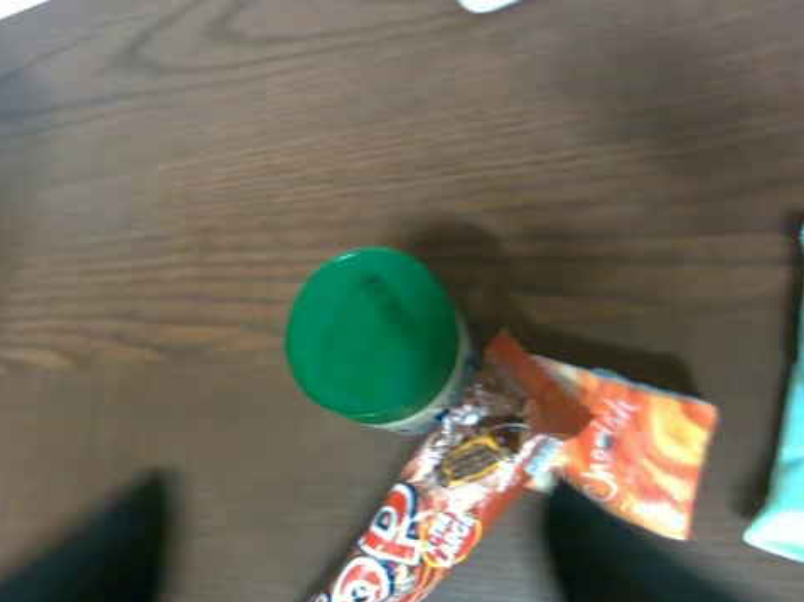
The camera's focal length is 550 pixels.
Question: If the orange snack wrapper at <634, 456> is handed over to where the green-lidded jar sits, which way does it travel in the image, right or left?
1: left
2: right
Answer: 1: left

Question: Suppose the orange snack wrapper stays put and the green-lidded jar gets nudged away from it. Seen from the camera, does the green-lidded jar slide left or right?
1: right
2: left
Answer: 2: left

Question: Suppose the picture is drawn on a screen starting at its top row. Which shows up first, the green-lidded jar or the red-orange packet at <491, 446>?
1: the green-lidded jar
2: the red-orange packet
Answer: 1: the green-lidded jar

